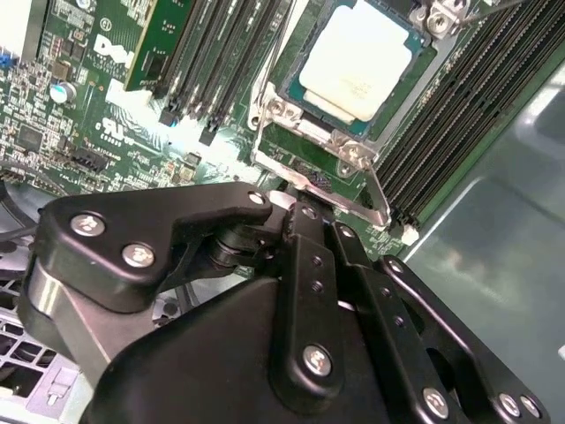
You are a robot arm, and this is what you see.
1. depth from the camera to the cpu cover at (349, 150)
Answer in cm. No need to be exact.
18cm
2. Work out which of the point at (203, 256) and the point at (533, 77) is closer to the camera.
the point at (203, 256)
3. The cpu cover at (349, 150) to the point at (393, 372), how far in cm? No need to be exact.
13cm
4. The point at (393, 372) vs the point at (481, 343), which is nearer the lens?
the point at (393, 372)
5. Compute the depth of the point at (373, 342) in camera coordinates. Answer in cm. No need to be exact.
8cm
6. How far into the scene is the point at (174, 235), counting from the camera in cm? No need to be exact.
8cm
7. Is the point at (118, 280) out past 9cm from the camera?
no
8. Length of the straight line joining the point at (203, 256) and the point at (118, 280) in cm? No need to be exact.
4cm
